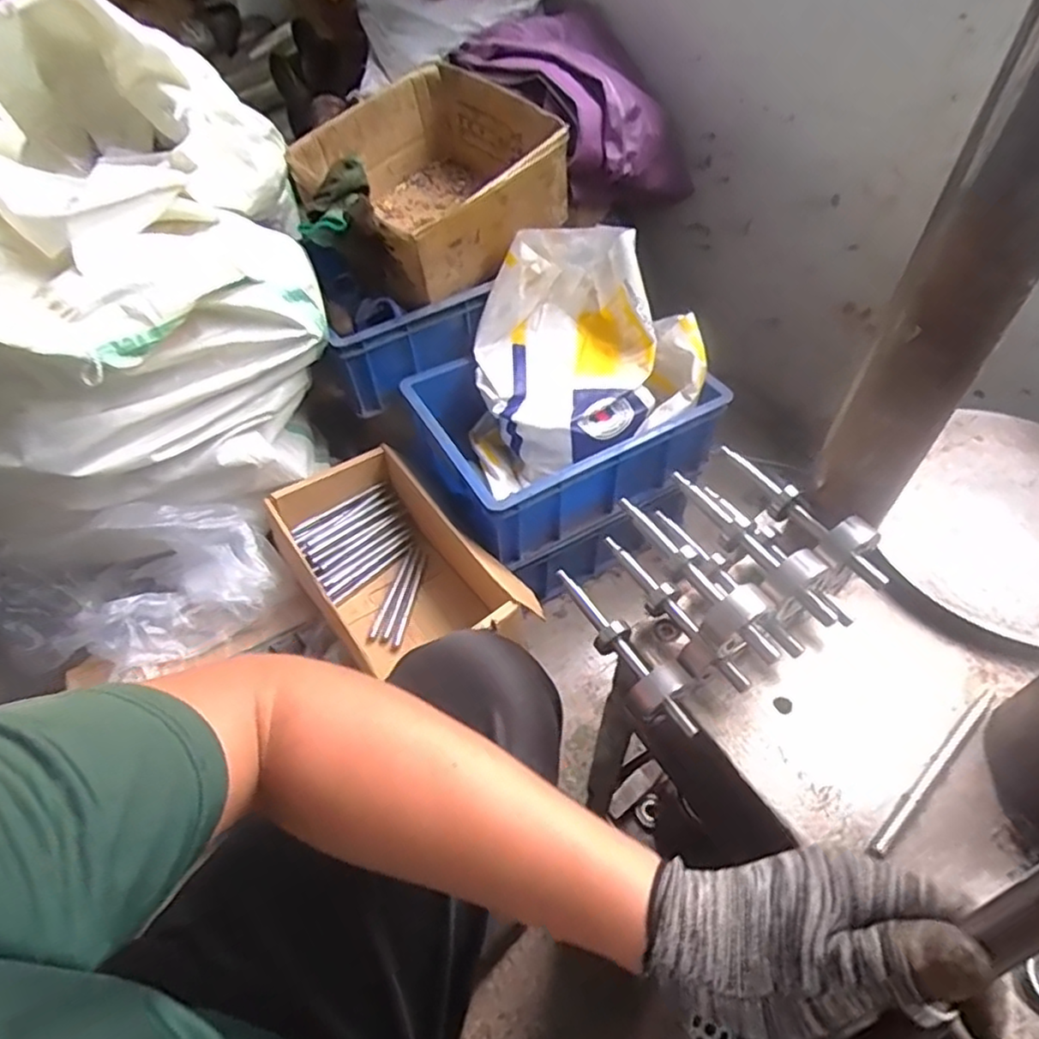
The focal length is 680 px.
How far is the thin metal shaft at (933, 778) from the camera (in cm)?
47.4
